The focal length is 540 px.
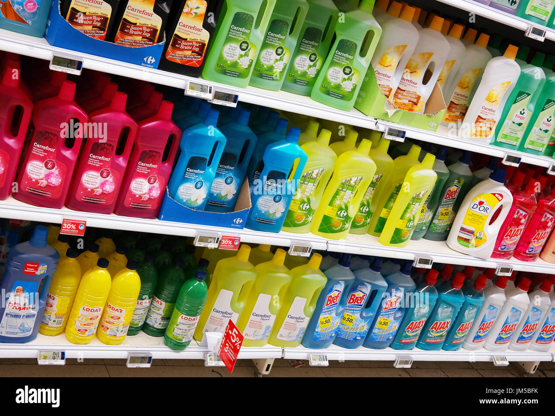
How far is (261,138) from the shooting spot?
212 centimetres

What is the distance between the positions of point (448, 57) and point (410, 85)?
9.9 inches

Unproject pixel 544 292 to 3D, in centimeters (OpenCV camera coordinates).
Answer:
(153, 48, 308)

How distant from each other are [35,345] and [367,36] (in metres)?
1.75

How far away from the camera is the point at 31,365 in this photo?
93.0 inches

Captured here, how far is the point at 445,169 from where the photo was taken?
2595mm

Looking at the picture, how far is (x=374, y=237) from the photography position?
252 cm

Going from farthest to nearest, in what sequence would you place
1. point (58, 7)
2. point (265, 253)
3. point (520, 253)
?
point (520, 253) → point (265, 253) → point (58, 7)

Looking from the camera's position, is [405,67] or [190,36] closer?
[190,36]

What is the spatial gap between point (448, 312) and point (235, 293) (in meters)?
1.19

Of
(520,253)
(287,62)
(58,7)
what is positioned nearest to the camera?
(58,7)

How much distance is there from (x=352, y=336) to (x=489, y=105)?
1248 mm

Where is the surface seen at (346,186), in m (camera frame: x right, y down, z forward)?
(0.29, -0.09, 2.27)

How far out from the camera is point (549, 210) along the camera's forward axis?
2.80m

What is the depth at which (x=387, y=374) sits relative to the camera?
3.17m

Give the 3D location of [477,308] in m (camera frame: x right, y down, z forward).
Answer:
(1.06, 0.53, 2.86)

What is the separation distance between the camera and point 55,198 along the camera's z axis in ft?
5.91

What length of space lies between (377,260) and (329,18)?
1119 mm

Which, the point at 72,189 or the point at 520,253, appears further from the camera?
the point at 520,253

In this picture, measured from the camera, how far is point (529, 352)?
3.20 metres

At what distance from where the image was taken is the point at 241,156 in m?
2.12

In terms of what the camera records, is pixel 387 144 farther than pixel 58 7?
Yes

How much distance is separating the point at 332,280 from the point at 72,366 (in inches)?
48.8
